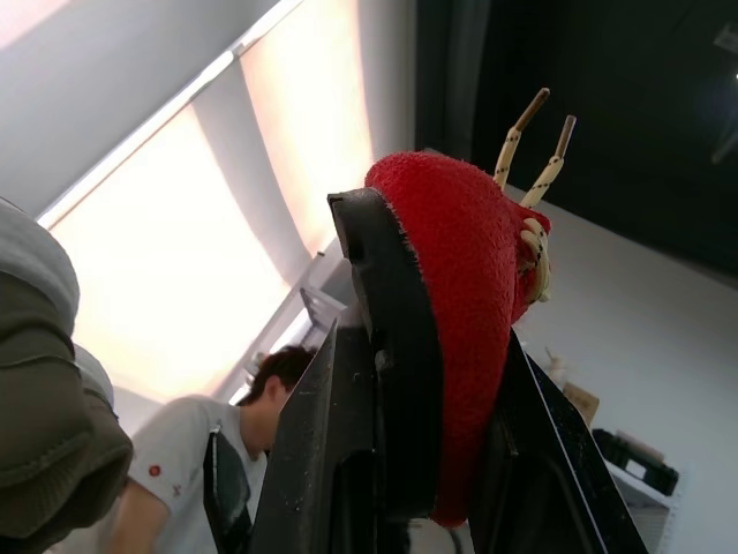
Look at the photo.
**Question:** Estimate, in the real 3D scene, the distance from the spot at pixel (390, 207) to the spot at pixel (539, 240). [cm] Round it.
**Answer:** Around 4 centimetres

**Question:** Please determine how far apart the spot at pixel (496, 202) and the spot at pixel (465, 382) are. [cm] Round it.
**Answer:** Around 3 centimetres

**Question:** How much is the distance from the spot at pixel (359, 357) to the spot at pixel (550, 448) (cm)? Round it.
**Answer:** Around 3 centimetres

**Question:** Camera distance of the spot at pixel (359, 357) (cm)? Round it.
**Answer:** Around 7 centimetres

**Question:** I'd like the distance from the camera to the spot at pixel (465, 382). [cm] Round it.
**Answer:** Around 6 centimetres

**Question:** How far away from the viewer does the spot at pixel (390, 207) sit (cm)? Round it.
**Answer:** Around 7 centimetres

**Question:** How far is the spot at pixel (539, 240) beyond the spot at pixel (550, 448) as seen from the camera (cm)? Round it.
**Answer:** Around 3 centimetres

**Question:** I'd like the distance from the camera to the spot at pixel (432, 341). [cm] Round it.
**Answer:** Around 6 centimetres

